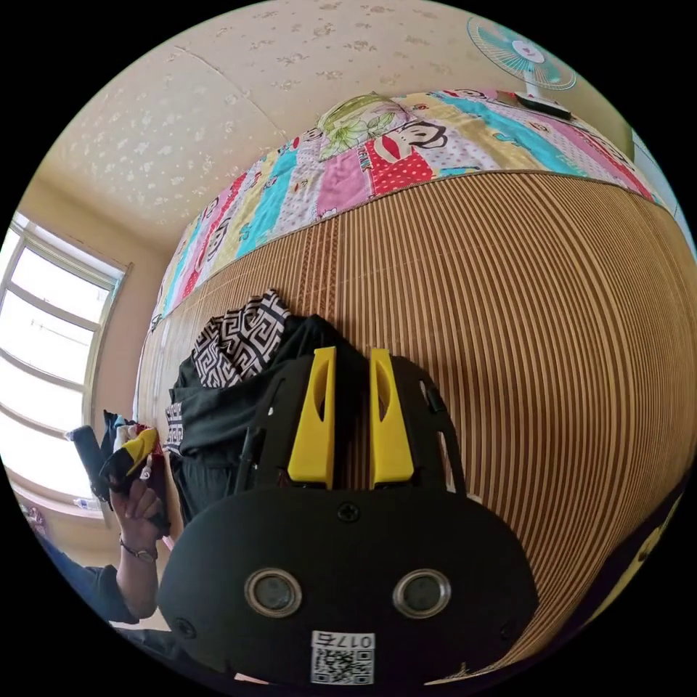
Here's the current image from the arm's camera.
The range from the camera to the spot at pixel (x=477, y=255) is 161 millimetres.
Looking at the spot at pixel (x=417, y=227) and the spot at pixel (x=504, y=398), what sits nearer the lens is the spot at pixel (x=504, y=398).
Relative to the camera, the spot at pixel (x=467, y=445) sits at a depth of 135 millimetres.
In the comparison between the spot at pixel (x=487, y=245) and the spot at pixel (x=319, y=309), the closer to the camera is the spot at pixel (x=487, y=245).
